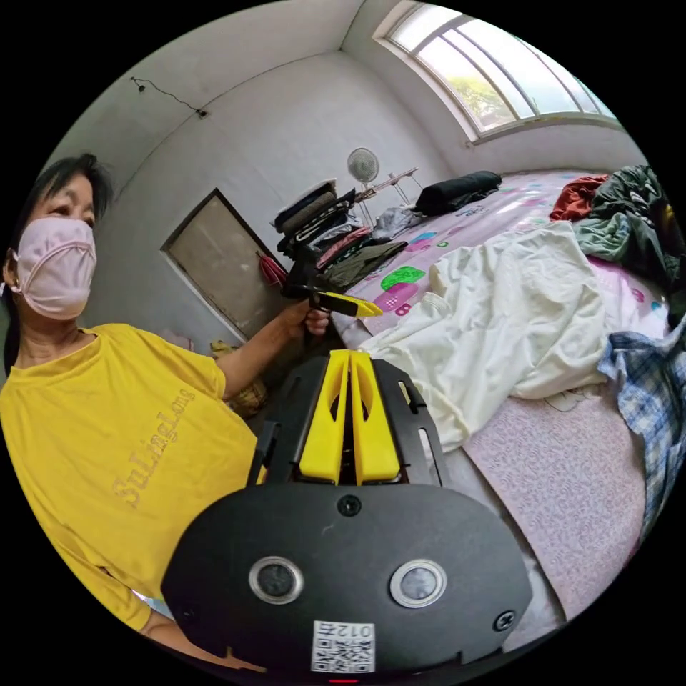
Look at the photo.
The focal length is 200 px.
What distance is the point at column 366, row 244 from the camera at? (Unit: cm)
99.8 cm
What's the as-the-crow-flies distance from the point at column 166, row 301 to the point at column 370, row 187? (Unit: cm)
231.5 cm
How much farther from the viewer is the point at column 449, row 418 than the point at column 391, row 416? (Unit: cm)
10.3 cm
